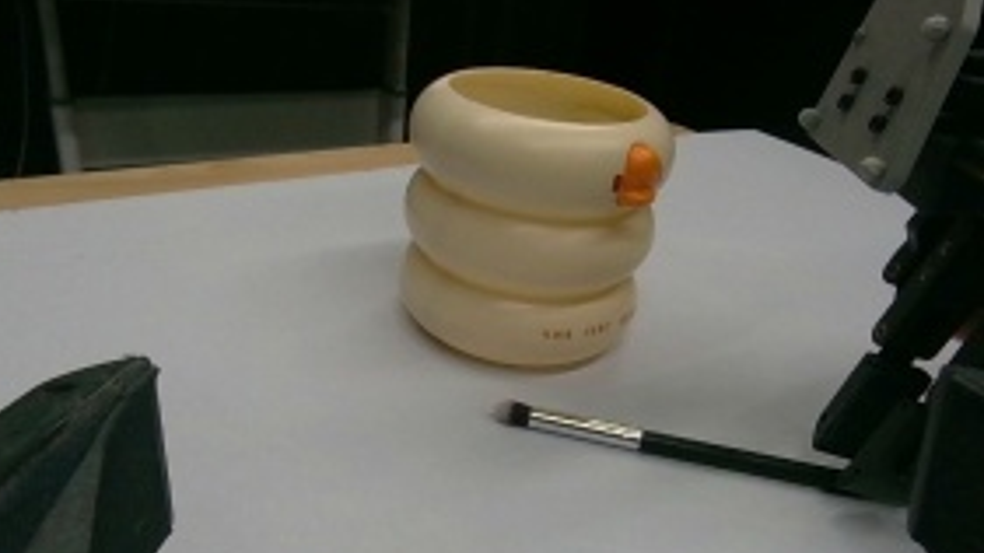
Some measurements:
**Question:** I'm curious how wide the cream ribbed holder is. Give it in centimetres. Round it.
**Answer:** roughly 9 cm

**Question:** Need depth of the pen from the camera. Give it in centimetres. Round it.
**Answer:** roughly 28 cm

**Question:** What's the z-distance of the cream ribbed holder from the camera, in centimetres? Round it.
**Answer:** roughly 26 cm

